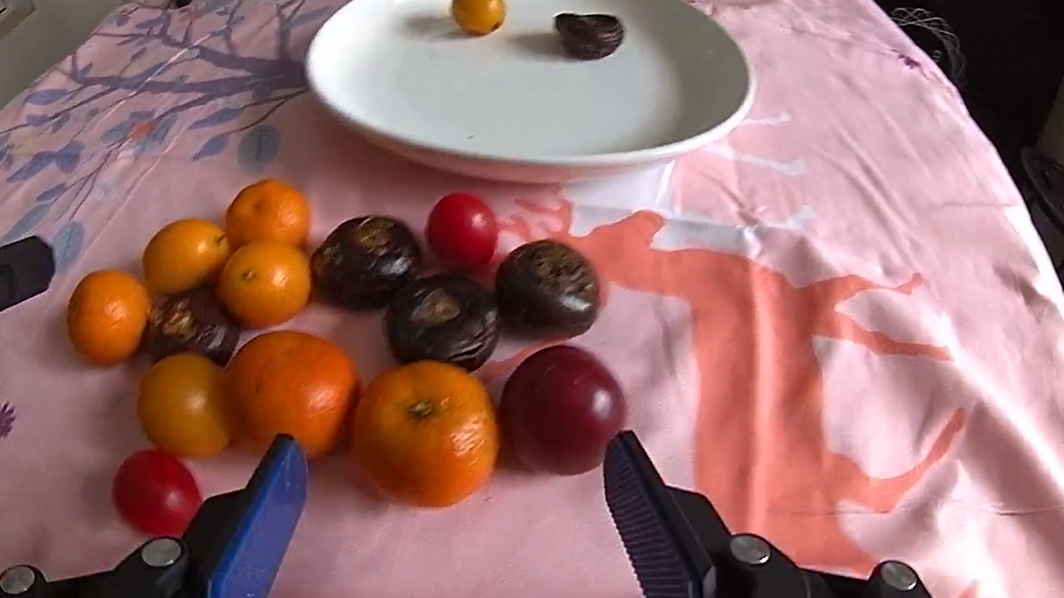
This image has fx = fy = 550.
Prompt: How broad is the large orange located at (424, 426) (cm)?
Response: 4.3cm

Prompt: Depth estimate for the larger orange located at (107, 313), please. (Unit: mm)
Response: 188mm

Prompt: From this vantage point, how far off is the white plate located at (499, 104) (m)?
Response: 0.287m

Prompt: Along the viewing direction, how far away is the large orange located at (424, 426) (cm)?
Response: 15.2cm

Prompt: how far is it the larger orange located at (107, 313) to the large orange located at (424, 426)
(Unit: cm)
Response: 13.9cm

